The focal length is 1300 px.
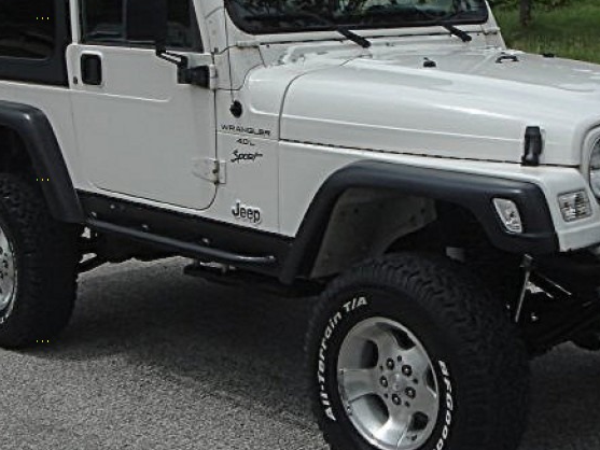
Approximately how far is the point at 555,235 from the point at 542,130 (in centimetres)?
40

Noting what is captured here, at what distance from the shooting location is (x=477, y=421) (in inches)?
166

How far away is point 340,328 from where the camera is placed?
4631mm

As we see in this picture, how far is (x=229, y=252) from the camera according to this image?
17.5 feet

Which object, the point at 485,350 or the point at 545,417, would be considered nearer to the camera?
the point at 485,350

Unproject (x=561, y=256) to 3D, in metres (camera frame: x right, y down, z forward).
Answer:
(0.88, 0.11, 4.33)

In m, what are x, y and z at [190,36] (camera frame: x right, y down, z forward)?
(-0.45, -0.77, 5.31)

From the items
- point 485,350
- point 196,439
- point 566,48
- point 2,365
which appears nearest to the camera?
point 485,350

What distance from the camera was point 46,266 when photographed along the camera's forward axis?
244 inches

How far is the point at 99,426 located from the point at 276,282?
3.06 feet

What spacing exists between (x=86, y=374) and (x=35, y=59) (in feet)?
4.86

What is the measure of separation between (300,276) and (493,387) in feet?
3.49

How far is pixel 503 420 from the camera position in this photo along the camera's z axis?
13.9 feet

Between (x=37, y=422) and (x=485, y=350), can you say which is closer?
(x=485, y=350)

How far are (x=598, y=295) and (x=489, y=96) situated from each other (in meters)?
0.82

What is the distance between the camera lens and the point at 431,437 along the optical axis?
4.39 m

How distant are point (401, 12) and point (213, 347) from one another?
6.25 feet

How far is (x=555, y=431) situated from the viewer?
516 cm

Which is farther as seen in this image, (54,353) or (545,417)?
(54,353)

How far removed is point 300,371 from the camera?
19.5 feet

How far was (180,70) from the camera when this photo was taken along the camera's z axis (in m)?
5.30

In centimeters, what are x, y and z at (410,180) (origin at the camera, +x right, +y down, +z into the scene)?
(38, -15, 439)

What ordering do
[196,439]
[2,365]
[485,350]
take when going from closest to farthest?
[485,350] → [196,439] → [2,365]
